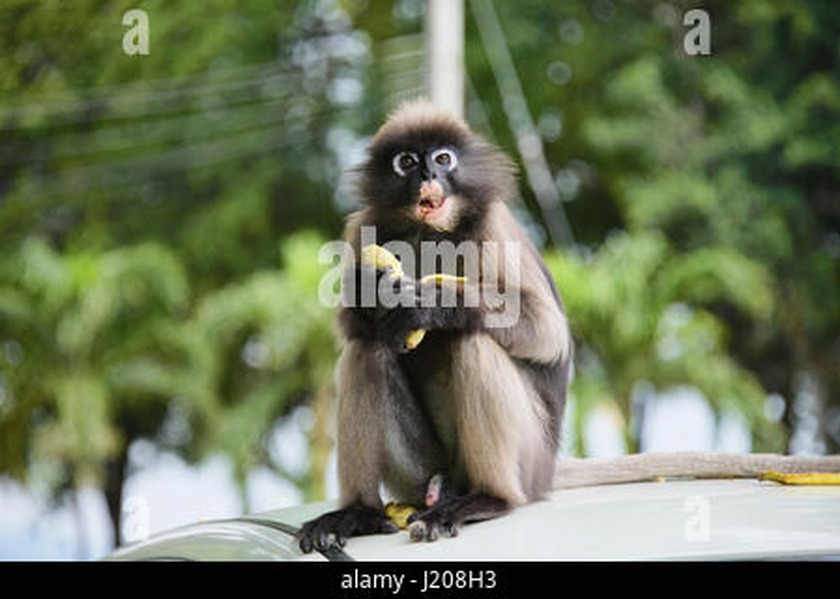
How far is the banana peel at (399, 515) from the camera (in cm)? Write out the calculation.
Opposite edges: (385, 511), (416, 511)
Physical size ≈ 12.5 cm
Apparent size = 416 - 385 = 31 px
Focal length ≈ 1050 px
Distance from the camera = focal length × physical size / apparent size = 1050 × 12.5 / 31 = 423.4 cm
